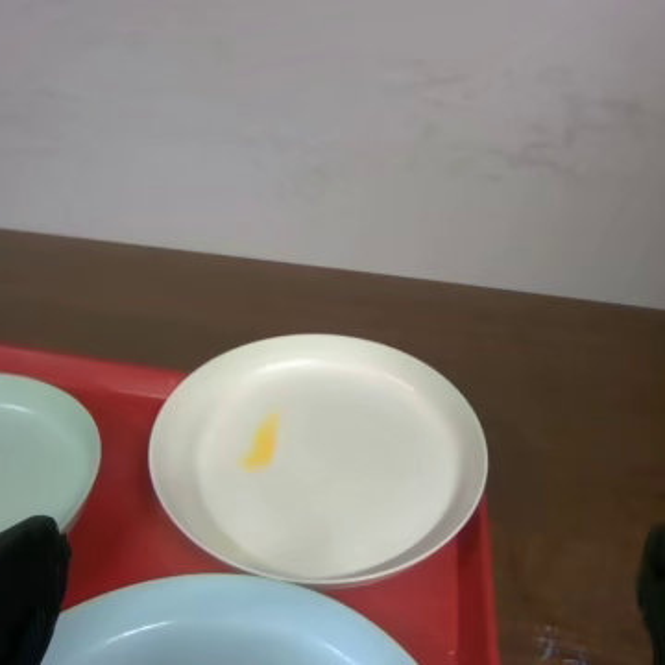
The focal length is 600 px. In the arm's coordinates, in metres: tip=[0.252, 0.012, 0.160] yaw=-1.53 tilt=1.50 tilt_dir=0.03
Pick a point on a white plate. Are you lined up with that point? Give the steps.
White plate: at (318, 453)
Spot straight below the gripper: below the image
Error right in the image ≈ -0.005 m
Error up in the image ≈ 0.211 m
Image right, in the arm's axes = (cos(yaw), sin(yaw)) = (cos(-1.53), sin(-1.53)) = (0.041, -0.999)
Image up, in the arm's axes = (-sin(yaw), cos(yaw)) = (0.999, 0.041)
Move = error right · image right + error up · image up = -0.005 · (0.041, -0.999) + 0.211 · (0.999, 0.041) = (0.211, 0.014) m
Goal = tip + move = (0.252, 0.012) + (0.211, 0.014) = (0.463, 0.026) m
Distance to move = √(0.211² + 0.014²) = 0.211 m
Lined up (within 0.02 m)? 0.211 ≥ 0.02, so no
